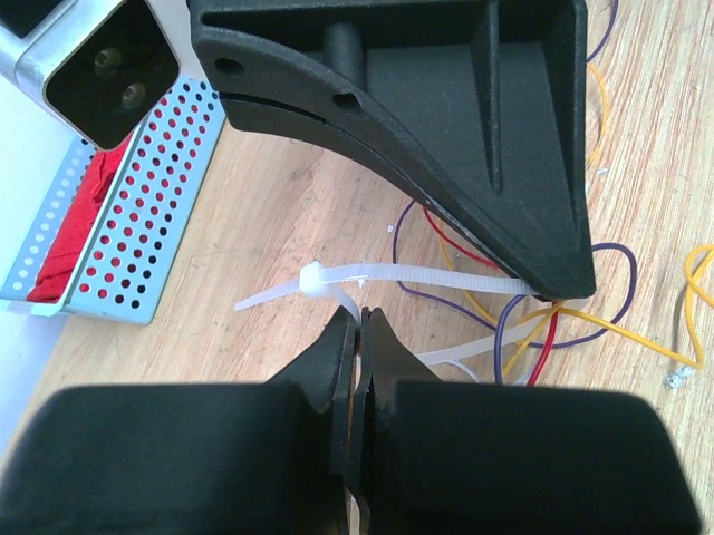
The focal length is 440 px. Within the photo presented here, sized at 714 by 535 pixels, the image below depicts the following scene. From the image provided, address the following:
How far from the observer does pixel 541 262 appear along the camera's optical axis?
0.378 ft

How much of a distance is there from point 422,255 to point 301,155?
169 mm

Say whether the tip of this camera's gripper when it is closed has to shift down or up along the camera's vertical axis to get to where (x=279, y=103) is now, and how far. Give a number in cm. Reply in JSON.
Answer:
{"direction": "up", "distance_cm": 6.7}

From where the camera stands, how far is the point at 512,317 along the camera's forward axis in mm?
211

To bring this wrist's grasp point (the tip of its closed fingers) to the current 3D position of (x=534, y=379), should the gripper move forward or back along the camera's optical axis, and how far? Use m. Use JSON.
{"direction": "forward", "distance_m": 0.041}

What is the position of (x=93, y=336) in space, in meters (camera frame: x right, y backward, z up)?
(-0.298, -0.487, -0.076)

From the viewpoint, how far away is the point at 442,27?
115 millimetres

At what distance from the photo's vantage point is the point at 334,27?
110 millimetres

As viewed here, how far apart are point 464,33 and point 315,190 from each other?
0.764 ft

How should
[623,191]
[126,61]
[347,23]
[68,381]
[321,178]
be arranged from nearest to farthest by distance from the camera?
1. [347,23]
2. [126,61]
3. [623,191]
4. [321,178]
5. [68,381]

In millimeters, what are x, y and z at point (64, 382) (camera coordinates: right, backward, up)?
(-329, -485, -128)

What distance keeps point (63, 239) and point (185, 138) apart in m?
0.182

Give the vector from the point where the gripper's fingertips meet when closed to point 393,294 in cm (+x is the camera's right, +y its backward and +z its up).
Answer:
(2.7, -10.9, 0.3)

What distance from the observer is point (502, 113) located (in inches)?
4.71

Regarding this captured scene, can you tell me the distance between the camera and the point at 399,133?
0.364 ft

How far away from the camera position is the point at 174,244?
1.426 feet

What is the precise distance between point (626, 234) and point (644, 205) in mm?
15

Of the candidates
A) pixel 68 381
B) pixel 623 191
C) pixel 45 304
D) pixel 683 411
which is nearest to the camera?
pixel 683 411

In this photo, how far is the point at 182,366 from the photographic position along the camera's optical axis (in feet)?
1.185

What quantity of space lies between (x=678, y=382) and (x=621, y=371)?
0.019 meters

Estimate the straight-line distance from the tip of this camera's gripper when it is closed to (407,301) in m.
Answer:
0.107

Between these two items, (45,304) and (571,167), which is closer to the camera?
(571,167)

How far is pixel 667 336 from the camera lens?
170mm

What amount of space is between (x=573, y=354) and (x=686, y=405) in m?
0.042

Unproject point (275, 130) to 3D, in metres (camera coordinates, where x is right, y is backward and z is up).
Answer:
(-0.027, -0.144, 0.046)

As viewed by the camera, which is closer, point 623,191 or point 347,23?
point 347,23
